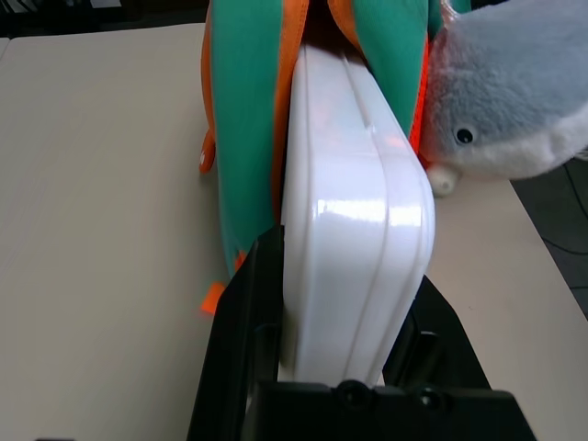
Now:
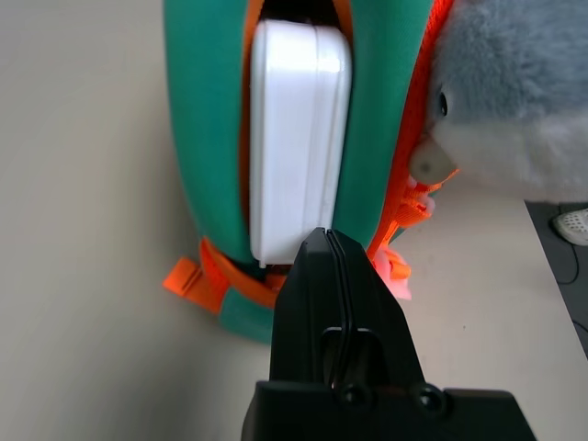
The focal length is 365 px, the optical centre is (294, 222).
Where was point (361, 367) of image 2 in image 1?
on the gripper
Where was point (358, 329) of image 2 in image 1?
on the gripper
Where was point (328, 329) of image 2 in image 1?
on the gripper
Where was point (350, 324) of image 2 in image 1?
on the gripper
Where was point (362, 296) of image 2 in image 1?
on the gripper
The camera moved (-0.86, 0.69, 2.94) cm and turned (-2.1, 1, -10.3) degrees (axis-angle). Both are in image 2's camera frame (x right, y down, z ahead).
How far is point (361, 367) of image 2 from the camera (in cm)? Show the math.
In image 1: it moves with the camera, so can't triangulate
Depth ≈ 8.6 cm
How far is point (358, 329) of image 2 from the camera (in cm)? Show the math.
In image 1: it moves with the camera, so can't triangulate
Depth ≈ 8.2 cm
